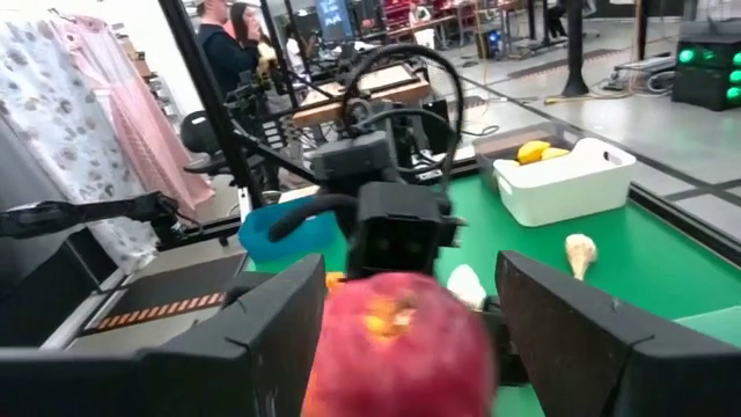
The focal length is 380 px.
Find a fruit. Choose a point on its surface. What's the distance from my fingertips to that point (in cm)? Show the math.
Where the fingertips would meet: pixel (405, 270), depth: about 10.9 cm
Fruit: pixel (530, 151), depth: about 80.1 cm
Ahead = object depth - fingertip depth = 80.1 - 10.9 = 69.2 cm
Right of the fingertips: about 33.5 cm
Down from the fingertips: about -13.7 cm
Distance = sqrt(ahead^2 + right^2 + down^2) = sqrt(69.2^2 + 33.5^2 + (-13.7)^2) = 78.1 cm
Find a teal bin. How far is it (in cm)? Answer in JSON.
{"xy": [309, 238], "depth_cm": 76.4}
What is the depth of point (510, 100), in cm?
428.6
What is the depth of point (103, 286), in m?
2.68
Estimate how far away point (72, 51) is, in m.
2.79
